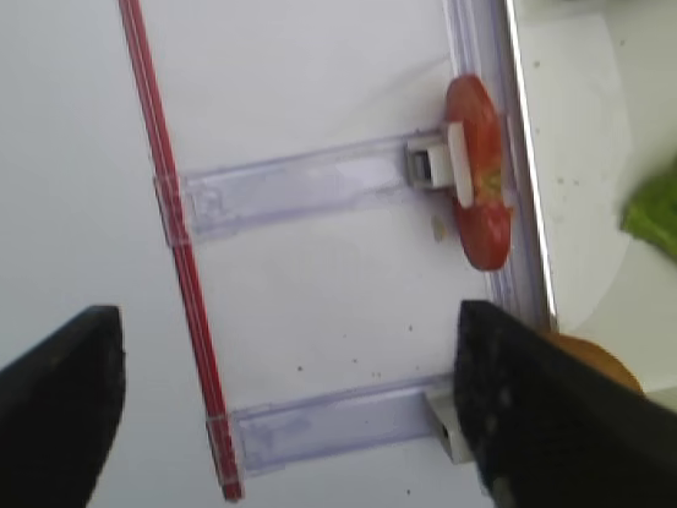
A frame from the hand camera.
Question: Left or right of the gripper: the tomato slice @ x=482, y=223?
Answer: Right

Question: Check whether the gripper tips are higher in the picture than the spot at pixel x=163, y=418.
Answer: Yes

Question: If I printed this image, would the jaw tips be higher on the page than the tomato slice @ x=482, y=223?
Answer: No

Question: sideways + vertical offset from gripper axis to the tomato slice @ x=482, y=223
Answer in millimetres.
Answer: Right 89 mm / down 36 mm

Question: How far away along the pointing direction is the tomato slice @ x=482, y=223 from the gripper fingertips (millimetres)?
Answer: 145 mm

